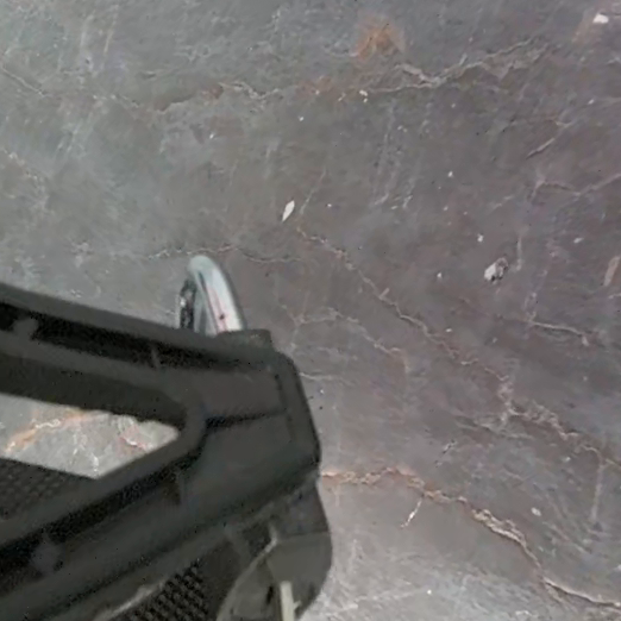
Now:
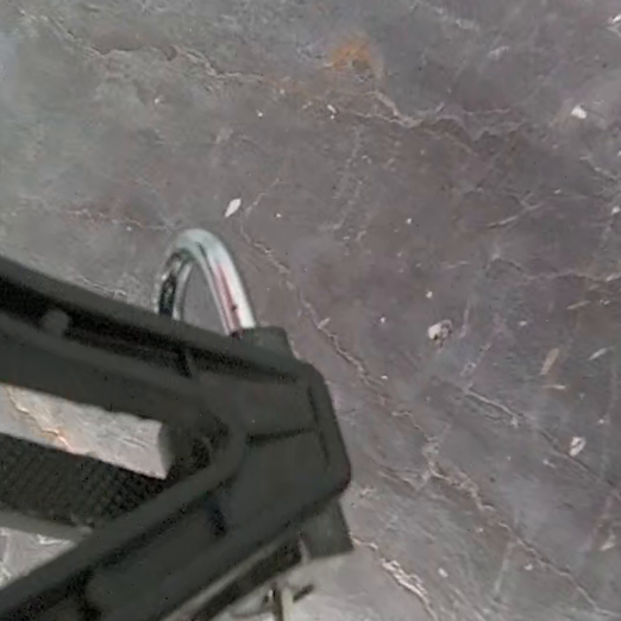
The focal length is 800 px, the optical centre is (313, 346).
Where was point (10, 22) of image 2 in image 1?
[86, 109]
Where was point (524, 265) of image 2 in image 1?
[569, 183]
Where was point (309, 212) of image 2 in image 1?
[357, 193]
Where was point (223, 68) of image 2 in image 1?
[263, 89]
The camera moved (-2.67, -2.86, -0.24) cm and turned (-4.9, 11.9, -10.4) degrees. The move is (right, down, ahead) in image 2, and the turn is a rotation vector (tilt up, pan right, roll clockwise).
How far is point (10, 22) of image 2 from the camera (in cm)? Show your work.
In image 1: (86, 109)
Lens distortion: small, but non-square pixels can throw off triangulation
Estimated depth ≈ 32.1 cm
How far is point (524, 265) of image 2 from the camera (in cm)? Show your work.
In image 1: (569, 183)
Lens distortion: small, but non-square pixels can throw off triangulation
Estimated depth ≈ 21.8 cm
